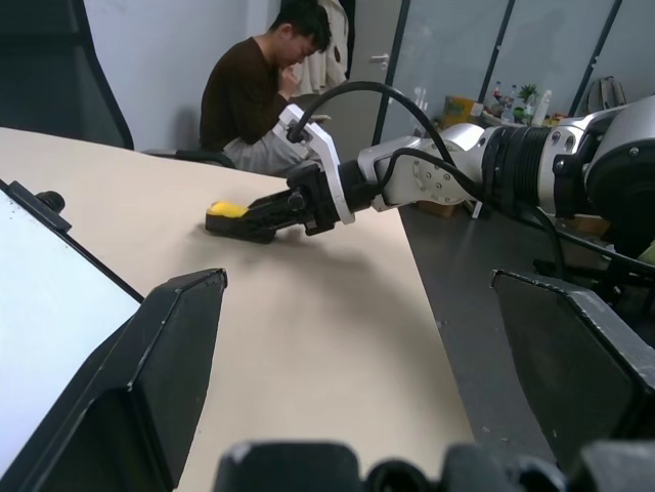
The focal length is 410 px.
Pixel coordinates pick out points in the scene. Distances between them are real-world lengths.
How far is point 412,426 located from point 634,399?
0.195 metres

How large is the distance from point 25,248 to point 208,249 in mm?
193

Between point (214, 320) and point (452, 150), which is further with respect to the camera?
point (452, 150)

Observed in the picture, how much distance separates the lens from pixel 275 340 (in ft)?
0.943

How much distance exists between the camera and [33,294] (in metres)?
0.188

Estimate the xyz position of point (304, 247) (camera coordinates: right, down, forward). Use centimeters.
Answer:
(-2.4, -0.1, 42.1)

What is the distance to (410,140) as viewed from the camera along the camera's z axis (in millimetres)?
352

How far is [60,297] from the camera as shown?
7.80 inches

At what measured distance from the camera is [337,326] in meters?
0.313

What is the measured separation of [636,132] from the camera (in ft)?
0.786

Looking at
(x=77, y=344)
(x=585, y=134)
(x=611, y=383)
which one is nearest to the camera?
(x=611, y=383)

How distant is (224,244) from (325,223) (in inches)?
4.09

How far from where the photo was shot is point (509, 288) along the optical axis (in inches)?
3.83

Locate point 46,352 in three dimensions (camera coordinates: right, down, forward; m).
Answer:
(-0.124, 0.046, 0.177)

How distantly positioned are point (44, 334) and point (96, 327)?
2.5cm

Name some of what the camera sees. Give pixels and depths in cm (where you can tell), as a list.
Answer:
- eraser (226, 210): 40.6 cm
- person (256, 92)

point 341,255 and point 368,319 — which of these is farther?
point 341,255

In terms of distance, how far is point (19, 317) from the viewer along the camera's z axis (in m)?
0.177
